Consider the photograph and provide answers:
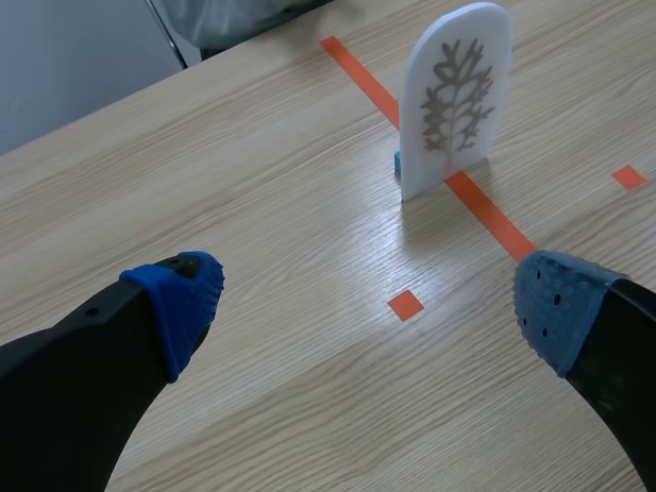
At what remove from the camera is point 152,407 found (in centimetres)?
31.0

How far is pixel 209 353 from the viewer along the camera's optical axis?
12.74 inches

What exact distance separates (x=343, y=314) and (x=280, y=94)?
26.5 cm

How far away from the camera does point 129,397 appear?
0.281ft

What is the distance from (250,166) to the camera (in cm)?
41.3

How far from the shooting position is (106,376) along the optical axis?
0.258 ft

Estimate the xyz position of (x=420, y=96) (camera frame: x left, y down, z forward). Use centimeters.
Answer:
(-6.2, -10.1, 28.1)

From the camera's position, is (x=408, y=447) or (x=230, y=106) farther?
(x=230, y=106)

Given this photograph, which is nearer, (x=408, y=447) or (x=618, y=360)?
(x=618, y=360)

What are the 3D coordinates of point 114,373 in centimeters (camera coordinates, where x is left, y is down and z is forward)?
(4.1, 2.5, 8.0)

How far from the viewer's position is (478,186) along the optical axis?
1.177 ft

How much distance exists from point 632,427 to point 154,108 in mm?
514

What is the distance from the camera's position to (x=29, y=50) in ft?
2.62

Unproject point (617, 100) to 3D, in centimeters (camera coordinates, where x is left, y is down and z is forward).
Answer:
(-26.8, -13.5, 38.1)

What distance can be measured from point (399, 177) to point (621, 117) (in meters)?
0.21

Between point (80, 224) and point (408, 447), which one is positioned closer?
point (408, 447)

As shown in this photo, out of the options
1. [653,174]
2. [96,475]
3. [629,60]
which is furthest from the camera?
[629,60]

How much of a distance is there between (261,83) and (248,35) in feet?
0.38

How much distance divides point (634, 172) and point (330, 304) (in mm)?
275

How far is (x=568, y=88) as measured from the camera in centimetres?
39.7

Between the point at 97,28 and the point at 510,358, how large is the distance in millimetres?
963

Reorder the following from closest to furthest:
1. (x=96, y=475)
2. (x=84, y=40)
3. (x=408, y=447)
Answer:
(x=96, y=475), (x=408, y=447), (x=84, y=40)

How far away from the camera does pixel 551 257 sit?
98 mm
